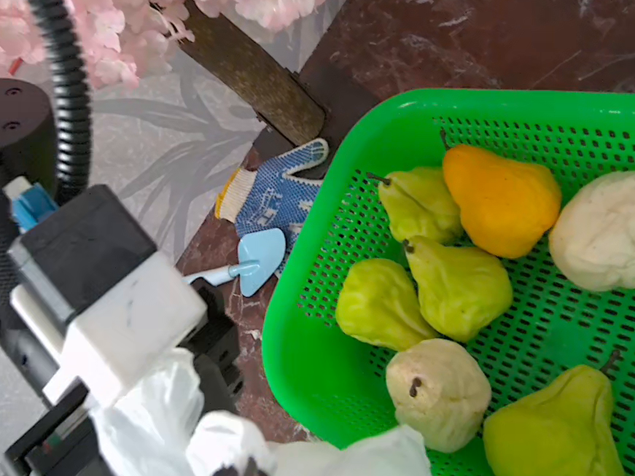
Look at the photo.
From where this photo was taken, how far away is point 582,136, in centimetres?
35.7 centimetres

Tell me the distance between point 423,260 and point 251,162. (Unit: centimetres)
36.3 centimetres

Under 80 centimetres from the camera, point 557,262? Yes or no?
Yes

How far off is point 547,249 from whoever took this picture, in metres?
0.418 metres

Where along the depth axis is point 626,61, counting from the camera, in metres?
0.440 metres

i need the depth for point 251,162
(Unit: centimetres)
67.5 centimetres

